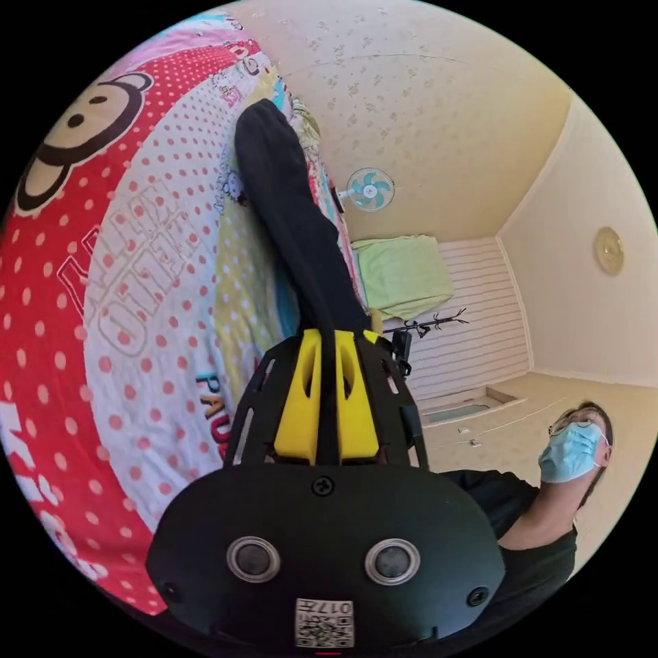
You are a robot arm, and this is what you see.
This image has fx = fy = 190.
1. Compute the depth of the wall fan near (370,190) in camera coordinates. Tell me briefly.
It's 3.7 feet away.
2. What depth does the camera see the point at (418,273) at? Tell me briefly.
Somewhere near 6.7 feet.
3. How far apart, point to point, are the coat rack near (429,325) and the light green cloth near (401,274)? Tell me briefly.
About 2.3 feet.
